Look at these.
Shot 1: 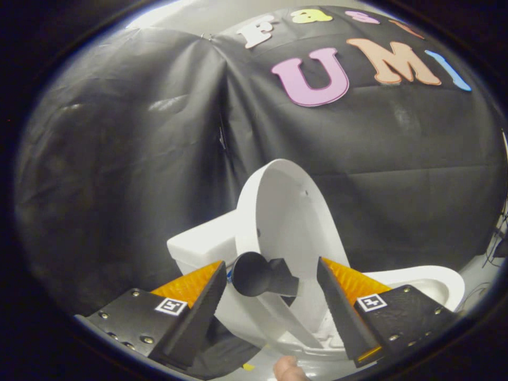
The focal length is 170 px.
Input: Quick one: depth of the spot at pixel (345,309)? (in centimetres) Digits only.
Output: 6.3
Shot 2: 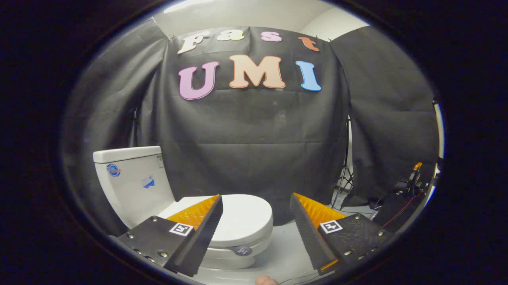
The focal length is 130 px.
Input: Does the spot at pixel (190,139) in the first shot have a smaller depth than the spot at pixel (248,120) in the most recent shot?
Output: Yes
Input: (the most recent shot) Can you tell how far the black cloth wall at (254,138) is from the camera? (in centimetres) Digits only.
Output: 77.0
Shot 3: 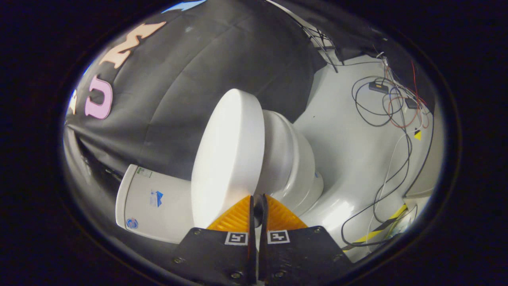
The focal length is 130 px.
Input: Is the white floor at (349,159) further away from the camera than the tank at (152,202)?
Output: Yes
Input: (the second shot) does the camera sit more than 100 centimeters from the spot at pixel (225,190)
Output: No
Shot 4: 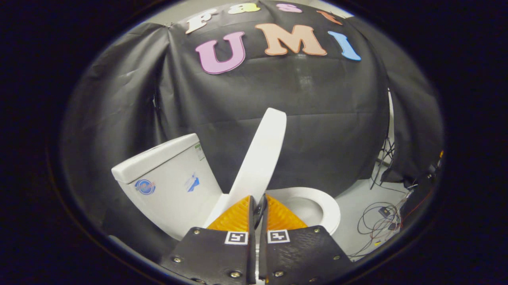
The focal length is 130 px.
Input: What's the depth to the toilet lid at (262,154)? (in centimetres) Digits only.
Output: 13.3
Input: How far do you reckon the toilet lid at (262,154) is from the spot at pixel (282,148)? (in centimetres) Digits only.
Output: 57.9
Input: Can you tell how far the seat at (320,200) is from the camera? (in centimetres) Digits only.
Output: 37.4
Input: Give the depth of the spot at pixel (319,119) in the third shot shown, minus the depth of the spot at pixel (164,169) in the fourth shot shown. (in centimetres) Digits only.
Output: 32.9
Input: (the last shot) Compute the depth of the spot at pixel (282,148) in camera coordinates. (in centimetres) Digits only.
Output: 69.6
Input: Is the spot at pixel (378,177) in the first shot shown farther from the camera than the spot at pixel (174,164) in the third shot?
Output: No
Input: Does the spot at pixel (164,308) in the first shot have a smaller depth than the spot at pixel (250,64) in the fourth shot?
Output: Yes
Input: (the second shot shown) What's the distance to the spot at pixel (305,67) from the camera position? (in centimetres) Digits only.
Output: 77.0
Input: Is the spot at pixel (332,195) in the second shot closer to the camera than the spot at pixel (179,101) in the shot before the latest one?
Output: No
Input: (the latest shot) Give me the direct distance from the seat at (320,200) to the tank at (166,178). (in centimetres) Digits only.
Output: 48.2
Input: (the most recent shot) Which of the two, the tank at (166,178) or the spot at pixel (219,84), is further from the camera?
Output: spot at pixel (219,84)
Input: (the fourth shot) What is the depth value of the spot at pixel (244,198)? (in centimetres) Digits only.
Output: 12.7
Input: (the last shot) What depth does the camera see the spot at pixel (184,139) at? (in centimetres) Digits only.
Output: 38.8
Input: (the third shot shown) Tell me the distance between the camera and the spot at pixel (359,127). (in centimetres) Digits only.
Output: 42.7
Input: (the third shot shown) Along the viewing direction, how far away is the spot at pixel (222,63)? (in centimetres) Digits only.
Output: 45.1
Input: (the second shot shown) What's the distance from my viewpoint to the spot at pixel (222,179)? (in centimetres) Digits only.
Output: 77.2
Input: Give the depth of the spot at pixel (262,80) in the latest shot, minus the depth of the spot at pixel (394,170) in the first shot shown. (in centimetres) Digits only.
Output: 11.9
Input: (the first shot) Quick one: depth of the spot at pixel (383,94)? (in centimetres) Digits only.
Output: 41.7
